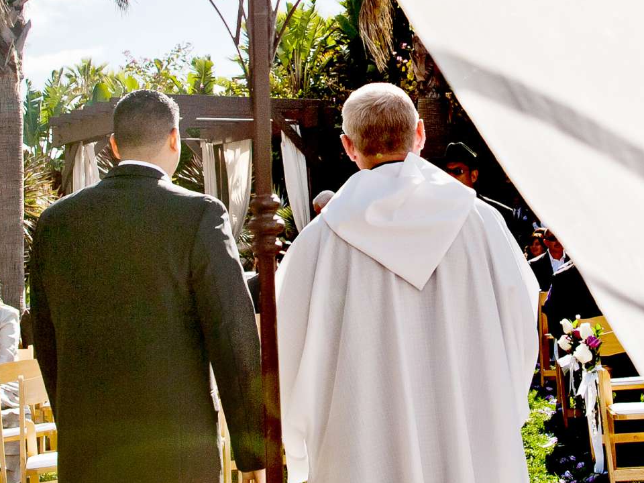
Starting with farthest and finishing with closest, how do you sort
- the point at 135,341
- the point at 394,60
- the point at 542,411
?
the point at 394,60 > the point at 542,411 > the point at 135,341

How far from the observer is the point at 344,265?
3425mm

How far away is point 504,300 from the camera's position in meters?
3.39

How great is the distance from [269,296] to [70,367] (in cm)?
65

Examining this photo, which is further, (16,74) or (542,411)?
(16,74)

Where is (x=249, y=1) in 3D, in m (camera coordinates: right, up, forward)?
(-0.23, 0.77, 3.20)

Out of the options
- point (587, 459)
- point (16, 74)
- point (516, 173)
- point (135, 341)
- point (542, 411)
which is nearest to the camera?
point (516, 173)

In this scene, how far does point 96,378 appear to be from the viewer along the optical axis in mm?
3169

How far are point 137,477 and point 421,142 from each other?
143 centimetres

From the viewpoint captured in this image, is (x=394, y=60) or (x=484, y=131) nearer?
(x=484, y=131)

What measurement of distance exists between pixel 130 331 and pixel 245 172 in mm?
13550

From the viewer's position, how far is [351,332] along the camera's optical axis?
3.36 meters

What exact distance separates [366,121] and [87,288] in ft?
3.47

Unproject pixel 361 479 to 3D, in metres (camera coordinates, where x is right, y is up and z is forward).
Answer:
(0.13, -0.73, 3.26)

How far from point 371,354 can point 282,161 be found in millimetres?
12990

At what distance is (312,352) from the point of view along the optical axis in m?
3.40

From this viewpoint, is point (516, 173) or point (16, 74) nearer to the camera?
point (516, 173)

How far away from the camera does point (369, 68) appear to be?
1754 cm

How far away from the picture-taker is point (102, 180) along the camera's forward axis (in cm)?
337

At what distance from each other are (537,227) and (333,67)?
7732 mm

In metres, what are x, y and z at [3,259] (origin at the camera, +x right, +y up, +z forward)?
(-3.85, -0.19, 12.54)

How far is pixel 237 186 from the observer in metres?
16.5

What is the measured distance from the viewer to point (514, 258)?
3421 millimetres
